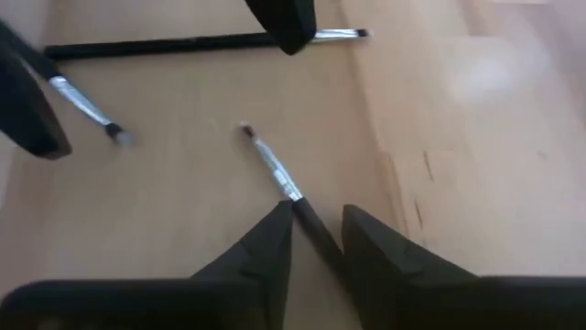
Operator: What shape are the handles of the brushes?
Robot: The handles are long, thin and straight.
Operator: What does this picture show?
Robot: It shows thin brushes with black handles and silver collars on a light wooden surface, with dark gripper parts at the edges of the view.
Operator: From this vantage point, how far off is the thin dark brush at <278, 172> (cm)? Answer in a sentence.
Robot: It's roughly 12.0 centimeters from the lens.
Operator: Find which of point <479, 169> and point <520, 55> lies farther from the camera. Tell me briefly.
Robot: Looks like point <520, 55>.
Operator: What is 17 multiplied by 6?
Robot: It is 102.
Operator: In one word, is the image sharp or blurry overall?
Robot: Blurry
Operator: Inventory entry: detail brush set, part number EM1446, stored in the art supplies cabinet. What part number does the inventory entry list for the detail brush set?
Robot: EM1446
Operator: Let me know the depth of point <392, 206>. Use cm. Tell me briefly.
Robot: 11.3 centimeters or so.
